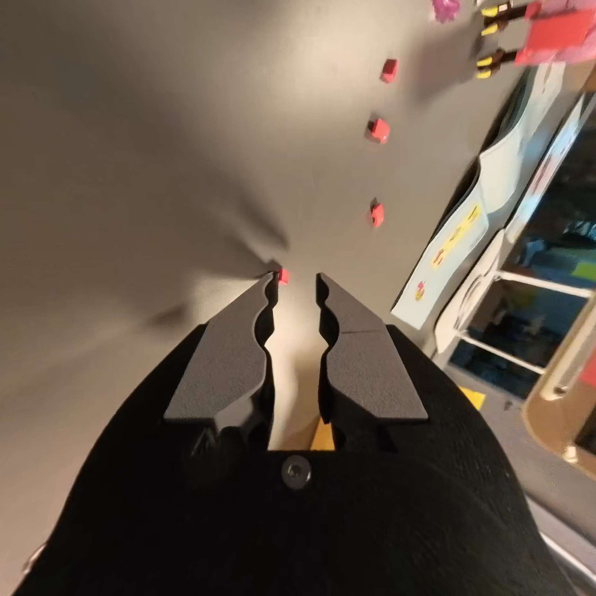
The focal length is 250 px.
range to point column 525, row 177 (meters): 0.416
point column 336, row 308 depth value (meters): 0.104
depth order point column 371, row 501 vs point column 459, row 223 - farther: point column 459, row 223
